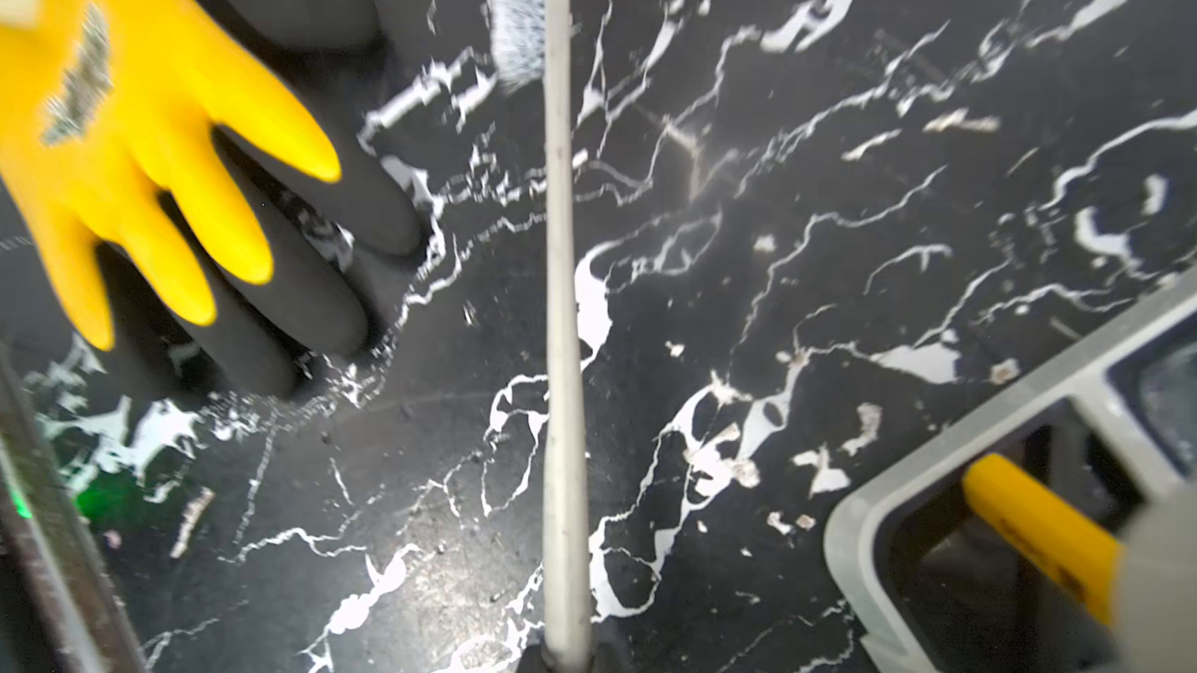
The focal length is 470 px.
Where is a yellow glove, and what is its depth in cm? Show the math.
Position in the image: (95, 98)
Edge pixels: (40, 252), (304, 105)
Apparent span = sqrt((304 - 40)^2 + (252 - 105)^2) = 302 px
Physical span ≈ 9.5 cm
Distance from the camera = focal length * physical span / apparent span = 470 * 9.5 / 302 = 14.8 cm
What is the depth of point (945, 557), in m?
0.121
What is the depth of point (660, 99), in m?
0.158
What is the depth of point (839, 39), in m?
0.155
